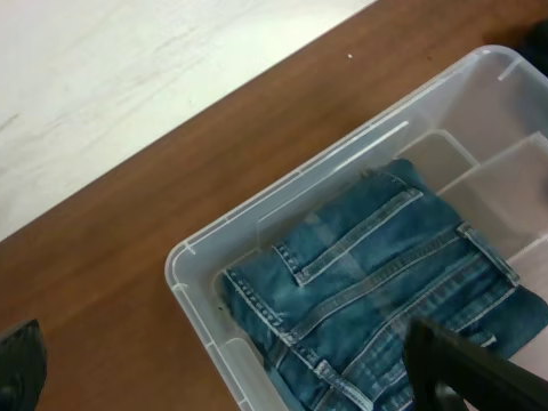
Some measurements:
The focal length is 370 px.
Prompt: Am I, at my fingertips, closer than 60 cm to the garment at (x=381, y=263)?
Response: Yes.

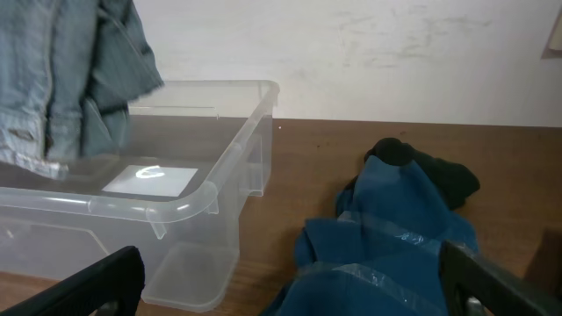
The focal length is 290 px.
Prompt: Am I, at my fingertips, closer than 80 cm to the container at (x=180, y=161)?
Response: Yes.

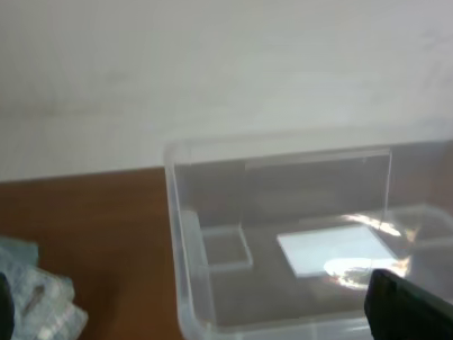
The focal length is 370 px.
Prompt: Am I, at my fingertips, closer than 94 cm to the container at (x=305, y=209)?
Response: Yes.

